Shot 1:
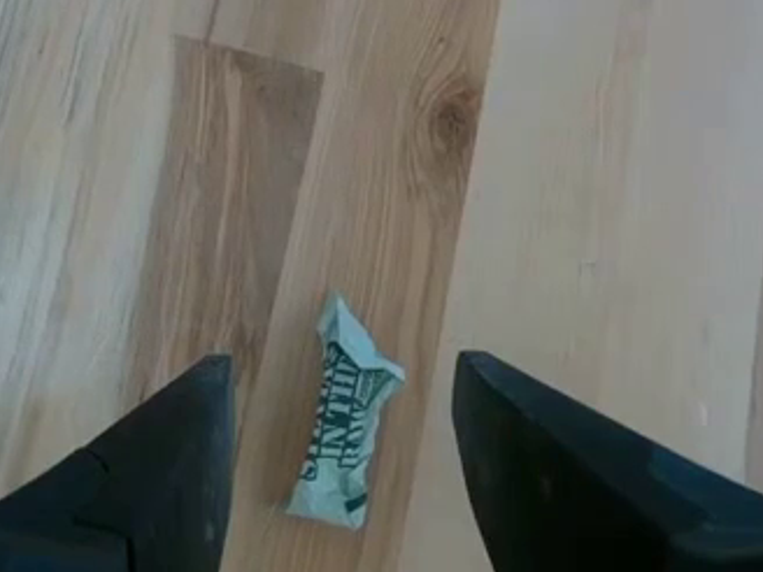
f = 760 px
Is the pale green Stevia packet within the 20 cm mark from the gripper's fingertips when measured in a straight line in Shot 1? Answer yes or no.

Yes.

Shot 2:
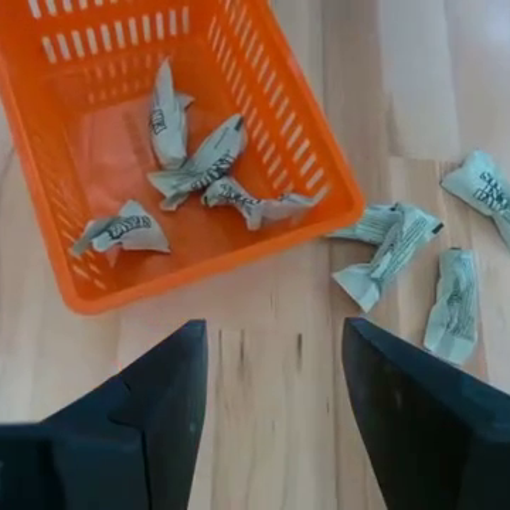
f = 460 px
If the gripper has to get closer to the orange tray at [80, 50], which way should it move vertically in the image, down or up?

Up.

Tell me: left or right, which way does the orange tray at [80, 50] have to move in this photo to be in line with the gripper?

Right.

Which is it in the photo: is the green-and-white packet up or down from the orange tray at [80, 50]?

Down.

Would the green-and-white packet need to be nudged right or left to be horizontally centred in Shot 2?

Left.

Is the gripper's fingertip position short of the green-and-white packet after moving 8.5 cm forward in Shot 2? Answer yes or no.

Yes.

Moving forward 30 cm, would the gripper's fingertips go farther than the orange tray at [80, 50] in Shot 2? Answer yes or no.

Yes.

